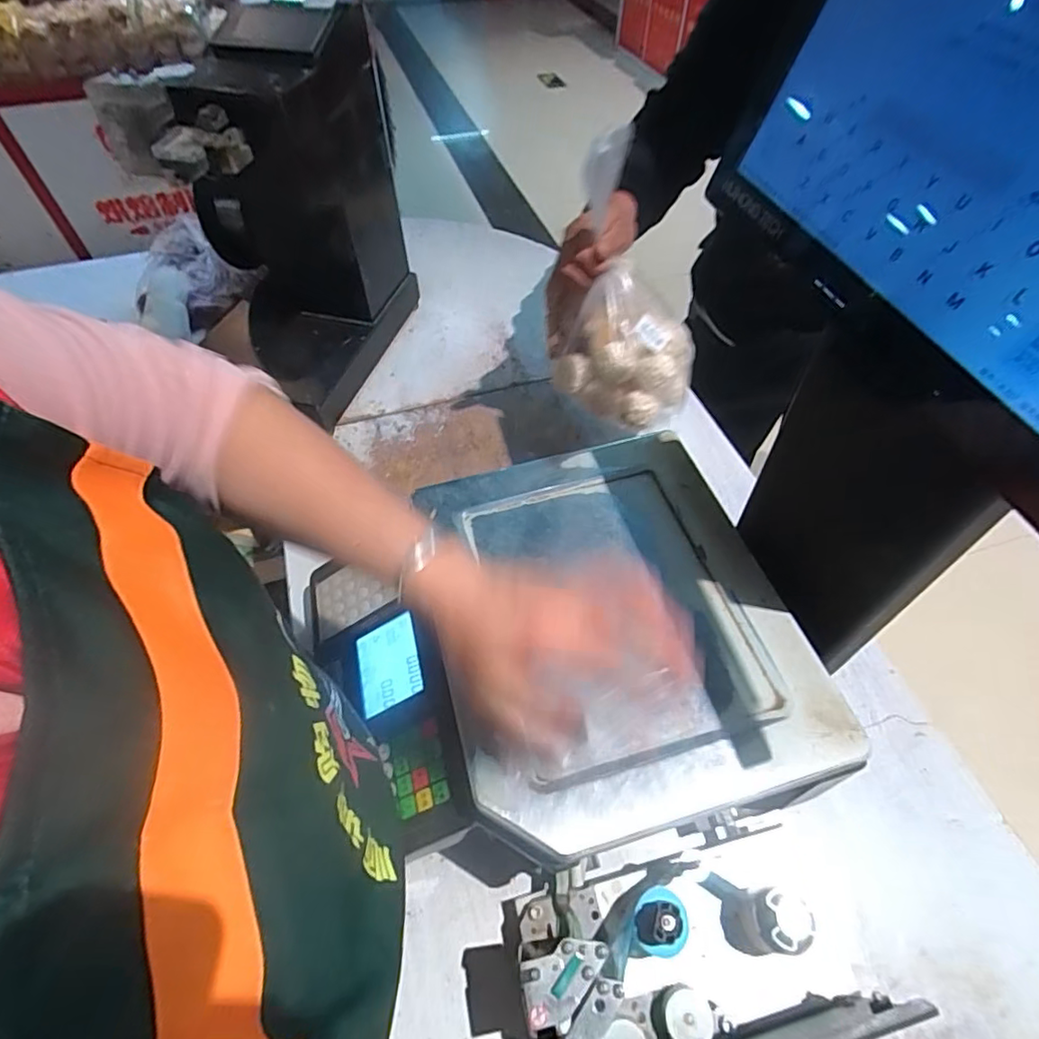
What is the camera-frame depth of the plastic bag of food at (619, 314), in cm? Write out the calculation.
Opposite edges: (631, 126), (583, 405)
Actual span across the view ≈ 31.7 cm
Span in pixels = √((631 − 583)² + (405 − 126)²) = 283 px
Focal length ≈ 560 px
Distance from the camera = focal length × actual span ÷ span in pixels = 560 × 31.7 ÷ 283 = 62.7 cm
